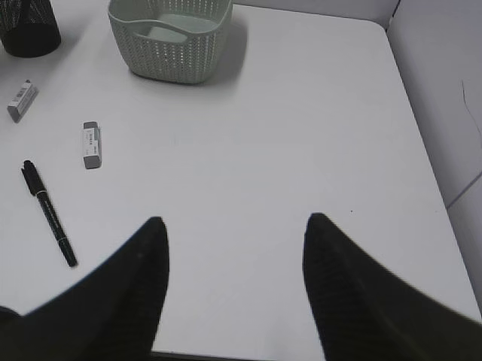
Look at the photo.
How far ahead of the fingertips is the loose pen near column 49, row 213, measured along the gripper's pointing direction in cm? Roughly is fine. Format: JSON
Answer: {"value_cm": 21}
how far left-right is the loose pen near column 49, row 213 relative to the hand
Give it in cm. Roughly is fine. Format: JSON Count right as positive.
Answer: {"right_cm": -18}
